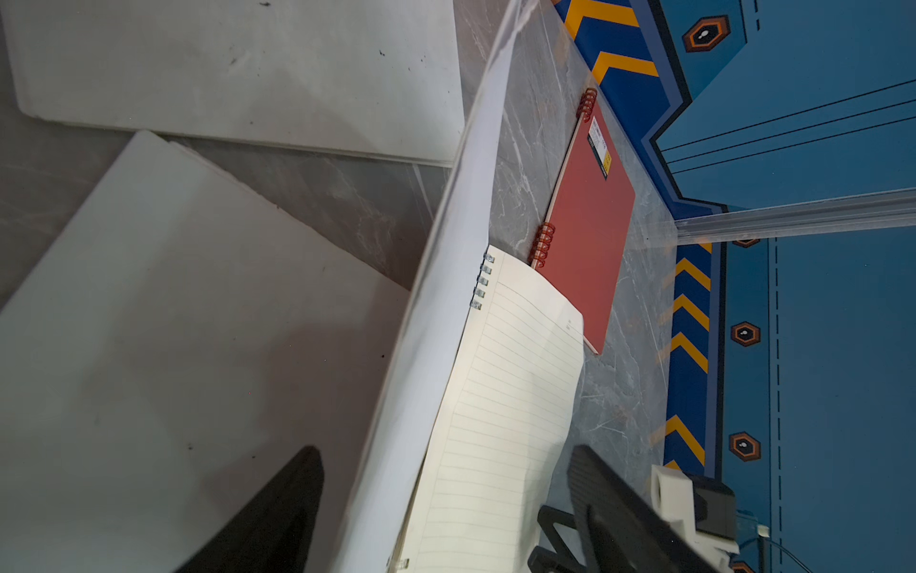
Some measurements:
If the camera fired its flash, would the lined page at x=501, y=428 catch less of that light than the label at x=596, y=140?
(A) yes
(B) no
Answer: (B)
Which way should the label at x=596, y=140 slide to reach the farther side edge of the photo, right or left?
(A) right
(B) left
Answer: (B)
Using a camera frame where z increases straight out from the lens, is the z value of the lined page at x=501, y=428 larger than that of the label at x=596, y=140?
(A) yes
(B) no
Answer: (B)
